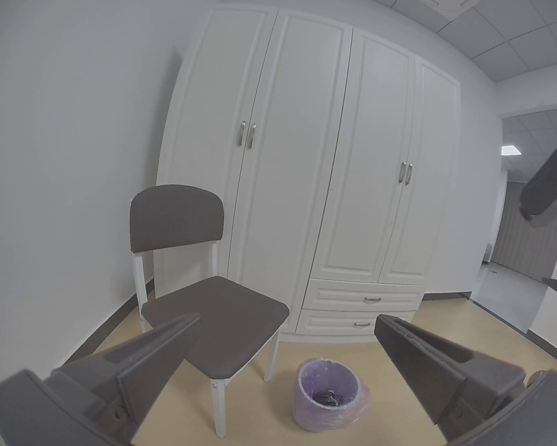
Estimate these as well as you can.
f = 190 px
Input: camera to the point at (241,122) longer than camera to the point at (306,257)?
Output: No.
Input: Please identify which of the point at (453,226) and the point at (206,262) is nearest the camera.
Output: The point at (206,262), by the look of it.
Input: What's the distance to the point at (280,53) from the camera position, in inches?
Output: Looks like 28.0 inches.
